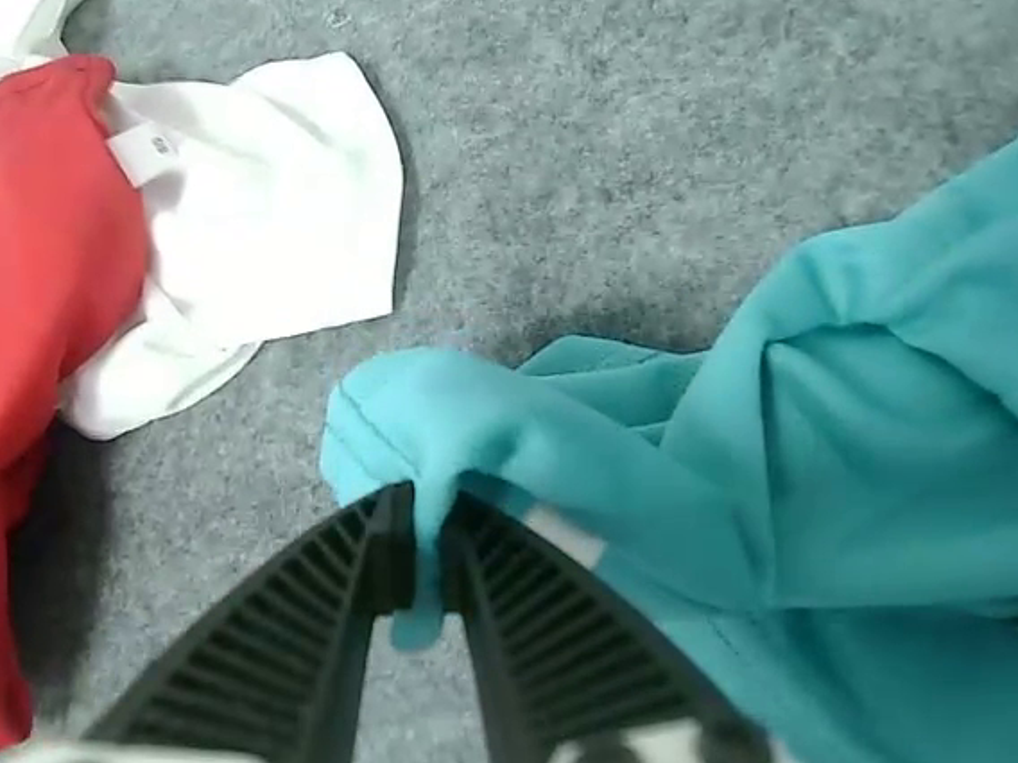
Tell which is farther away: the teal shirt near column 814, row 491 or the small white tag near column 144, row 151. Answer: small white tag
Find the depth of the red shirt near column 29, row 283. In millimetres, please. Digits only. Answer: 219
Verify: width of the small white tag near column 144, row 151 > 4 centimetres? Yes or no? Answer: No.
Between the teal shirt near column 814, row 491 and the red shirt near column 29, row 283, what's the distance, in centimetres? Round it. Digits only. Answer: 20
